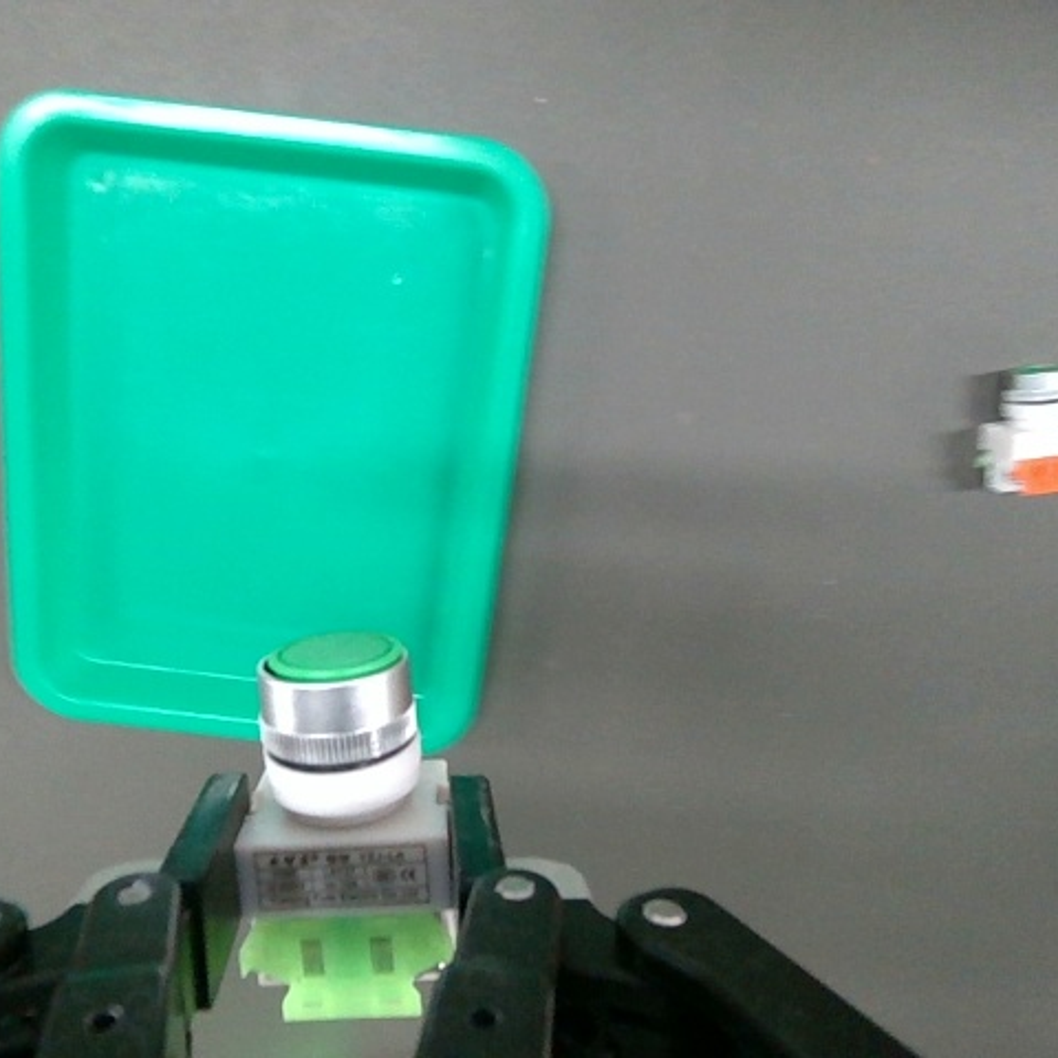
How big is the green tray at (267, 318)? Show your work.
Physical size ~ 33.0 cm
Edges: (208, 731), (279, 118)
Size in the image = sqrt((279 - 208)**2 + (731 - 118)**2) = 617 px
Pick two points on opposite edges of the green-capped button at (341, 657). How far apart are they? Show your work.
Physical size ~ 2.4 cm
Edges: (270, 657), (402, 657)
Size in the image = 402 - 270 = 132 px
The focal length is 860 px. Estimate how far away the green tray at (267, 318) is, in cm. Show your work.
Distance = focal length * physical size / size in the image = 860 * 33.0 / 617 = 46.0 cm
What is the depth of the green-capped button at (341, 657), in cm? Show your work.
Distance = focal length * physical size / size in the image = 860 * 2.4 / 132 = 15.6 cm
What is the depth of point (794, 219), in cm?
42.6
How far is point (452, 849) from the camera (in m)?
0.140
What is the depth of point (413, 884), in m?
0.144
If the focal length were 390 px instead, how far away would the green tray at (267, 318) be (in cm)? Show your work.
Distance = focal length * physical size / size in the image = 390 * 33.0 / 617 = 20.9 cm
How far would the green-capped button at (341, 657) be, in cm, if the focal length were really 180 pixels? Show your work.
Distance = focal length * physical size / size in the image = 180 * 2.4 / 132 = 3.3 cm
